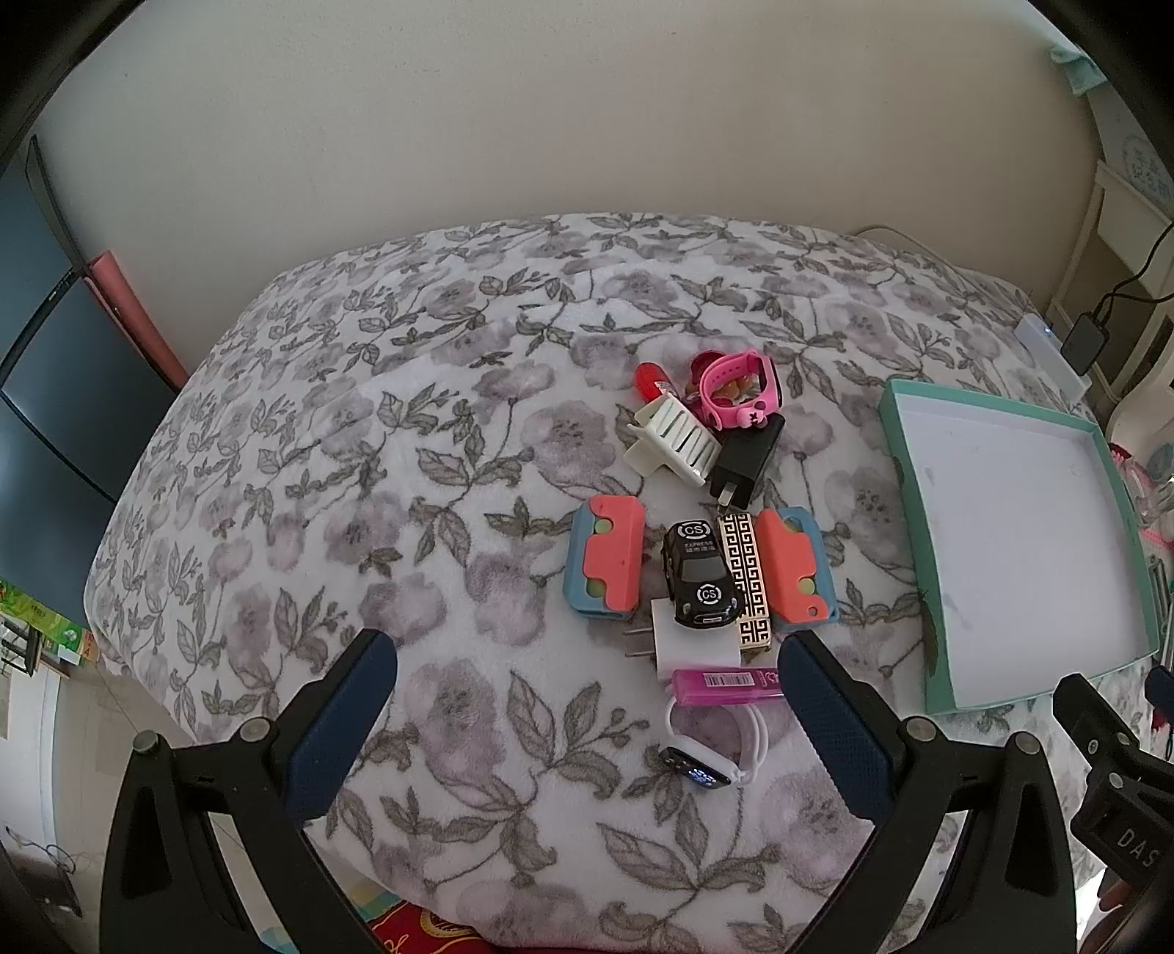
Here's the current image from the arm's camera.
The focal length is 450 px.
Query: Am I right that the black toy car is wider than 6 centimetres? Write 1 for yes and 0 for no.
Result: 0
Query: I want to know how far the pink watch is from the camera.
Result: 26.8 centimetres.
Query: What's the camera depth reading for the black toy car?
Result: 19.7 centimetres.
